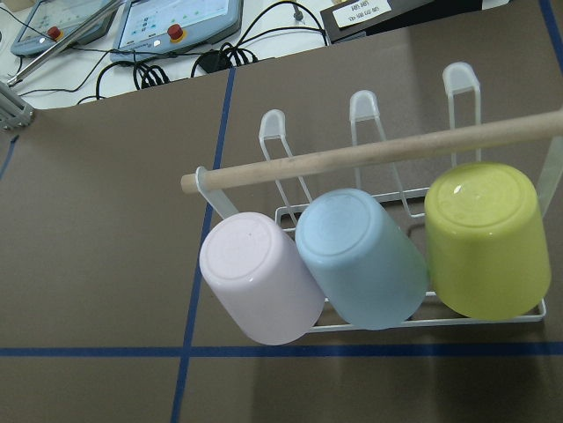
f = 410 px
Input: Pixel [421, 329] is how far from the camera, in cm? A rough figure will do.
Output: 35
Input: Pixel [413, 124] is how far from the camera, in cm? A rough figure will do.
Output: 45
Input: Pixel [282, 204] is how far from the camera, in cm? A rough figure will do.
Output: 46
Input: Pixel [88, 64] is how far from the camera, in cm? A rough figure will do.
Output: 93
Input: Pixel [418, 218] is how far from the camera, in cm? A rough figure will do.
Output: 40
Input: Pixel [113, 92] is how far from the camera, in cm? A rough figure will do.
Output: 85
